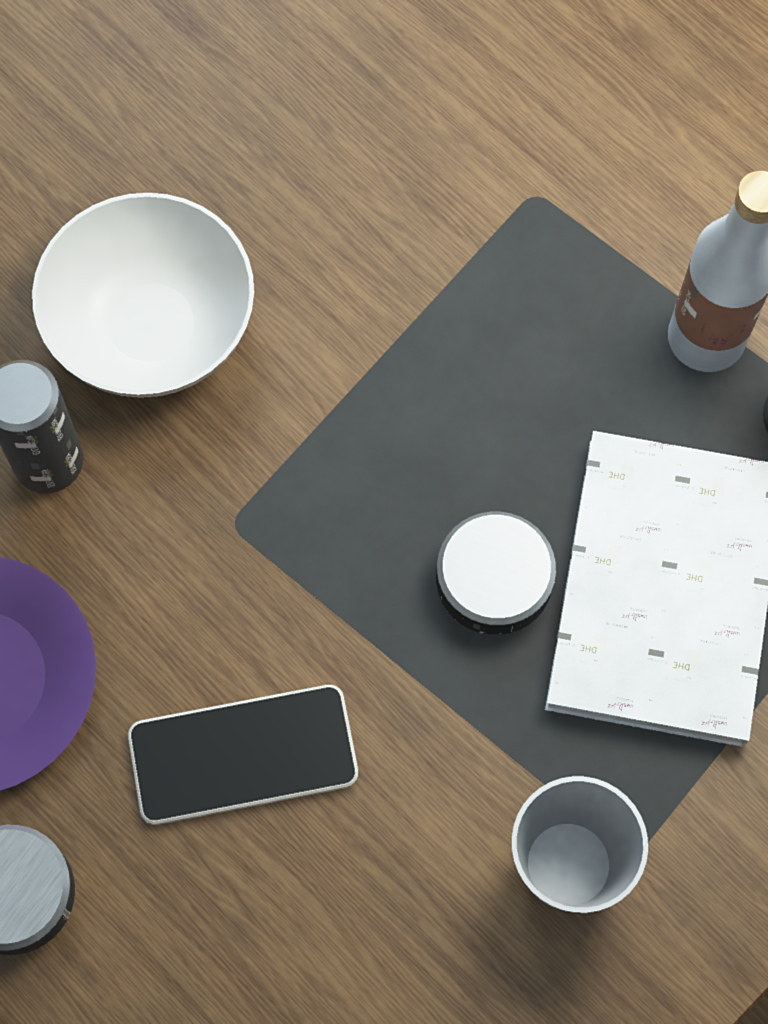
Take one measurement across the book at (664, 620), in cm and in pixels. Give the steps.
Real span ≈ 21.0 cm
Edge pixels: (646, 728), (693, 449)
Span in the image = √((693 - 646)² + (728 - 449)²) = 283 px
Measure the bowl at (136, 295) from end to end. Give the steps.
Real span ≈ 16.2 cm
Edge pixels: (33, 295), (253, 295)
Span in the image = 253 - 33 = 220 px
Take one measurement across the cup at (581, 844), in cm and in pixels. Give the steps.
Real span ≈ 8.8 cm
Edge pixels: (512, 844), (647, 844)
Span in the image = 647 - 512 = 135 px
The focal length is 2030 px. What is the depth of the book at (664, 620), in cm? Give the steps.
Depth = focal length × real span / span in the image = 2030 × 21.0 / 283 = 150.6 cm
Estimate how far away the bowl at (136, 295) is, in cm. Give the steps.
Depth = focal length × real span / span in the image = 2030 × 16.2 / 220 = 149.5 cm
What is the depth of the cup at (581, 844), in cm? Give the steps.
Depth = focal length × real span / span in the image = 2030 × 8.8 / 135 = 132.3 cm
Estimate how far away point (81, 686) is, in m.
1.44
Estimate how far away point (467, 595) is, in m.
1.44
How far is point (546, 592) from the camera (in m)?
1.44
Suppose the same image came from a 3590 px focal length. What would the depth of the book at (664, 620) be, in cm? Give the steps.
Depth = focal length × real span / span in the image = 3590 × 21.0 / 283 = 266.4 cm
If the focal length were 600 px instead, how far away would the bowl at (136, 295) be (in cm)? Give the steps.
Depth = focal length × real span / span in the image = 600 × 16.2 / 220 = 44.2 cm
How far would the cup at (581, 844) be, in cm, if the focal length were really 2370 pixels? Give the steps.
Depth = focal length × real span / span in the image = 2370 × 8.8 / 135 = 154.5 cm
